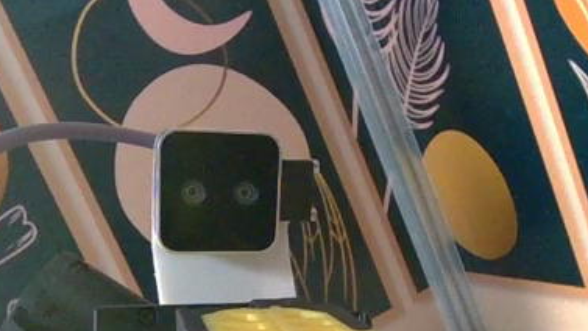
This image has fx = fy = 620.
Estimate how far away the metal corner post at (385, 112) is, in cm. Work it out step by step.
Real size: about 5.4 cm
Edges: (365, 120), (403, 106)
Apparent size = sqrt((403 - 365)^2 + (120 - 106)^2) = 40 px
Distance from the camera = focal length * real size / apparent size = 620 * 5.4 / 40 = 83.7 cm
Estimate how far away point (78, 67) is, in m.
0.729
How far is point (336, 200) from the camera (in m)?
0.848
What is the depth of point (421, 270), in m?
0.898
